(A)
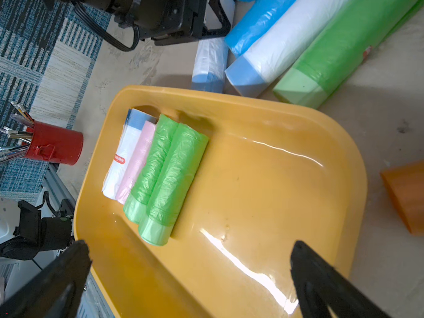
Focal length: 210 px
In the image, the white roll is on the right.
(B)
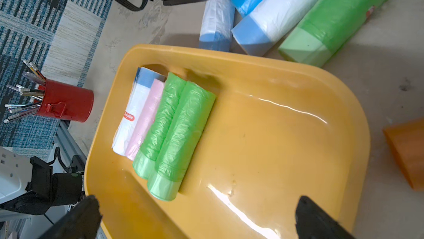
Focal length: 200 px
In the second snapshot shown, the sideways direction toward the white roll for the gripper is right.
